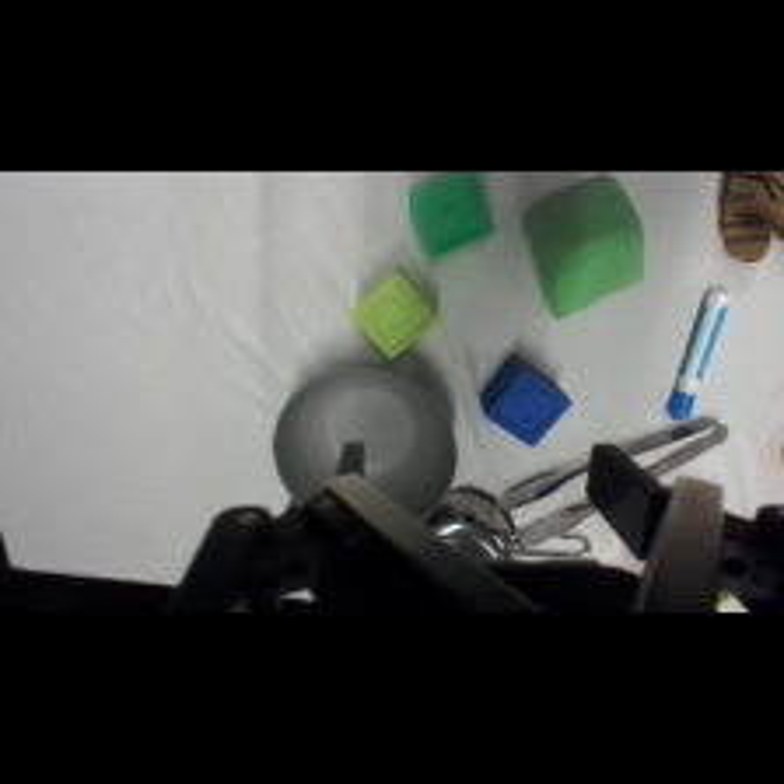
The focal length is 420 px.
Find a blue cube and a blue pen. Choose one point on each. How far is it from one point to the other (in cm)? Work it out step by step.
Blue cube: at (526, 397), depth ≈ 37.8 cm
Blue pen: at (701, 355), depth ≈ 38.4 cm
Difference in the image plane ≈ 16.5 cm
Depth difference = 38.4 - 37.8 = 0.6 cm
Distance = √(difference in the image plane² + depth difference²) = √(16.5² + 0.6²) = 16.5 cm
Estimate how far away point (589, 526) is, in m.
0.47
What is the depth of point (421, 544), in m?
0.08
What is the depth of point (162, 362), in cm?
44.6
